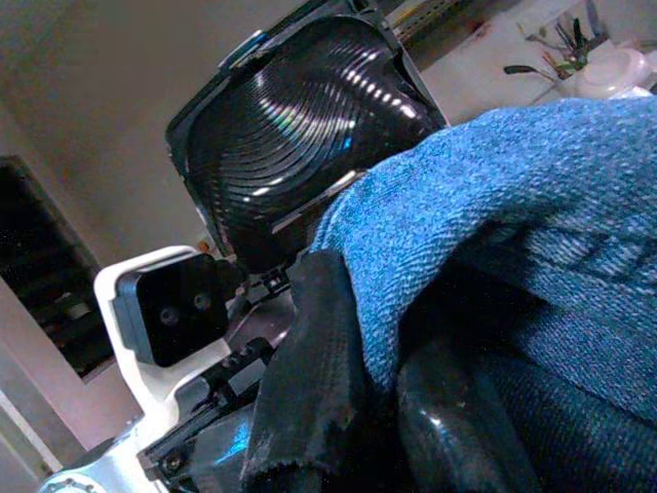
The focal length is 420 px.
The camera sees point x=401, y=320 at a depth of 6.6 centimetres.
Depth comparison of point x=227, y=215 and point x=432, y=144: the farther is point x=227, y=215.
Point x=401, y=320 lies at a distance from point x=56, y=457 of about 62.3 centimetres.
